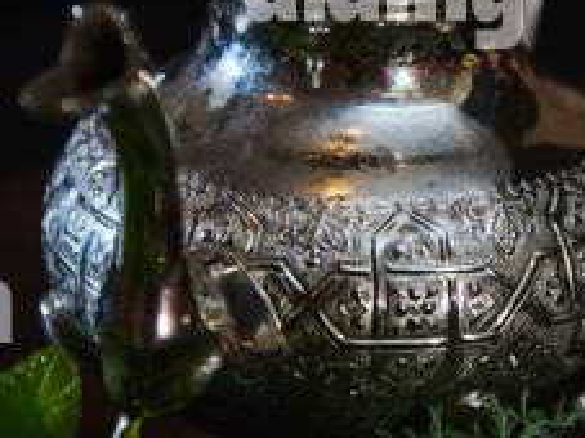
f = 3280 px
**How far is the silver teapot @ [382, 124] from where the picture was taken in centimeters?**
68.9 cm

**distance the teapot spout @ [150, 220] and the curved metal spout tip @ [86, 63]
In centimeters, please.**
3.5 cm

**Work out how far the curved metal spout tip @ [86, 63] is from the camera's viewpoint. In centimeters, please.**
64.4 cm

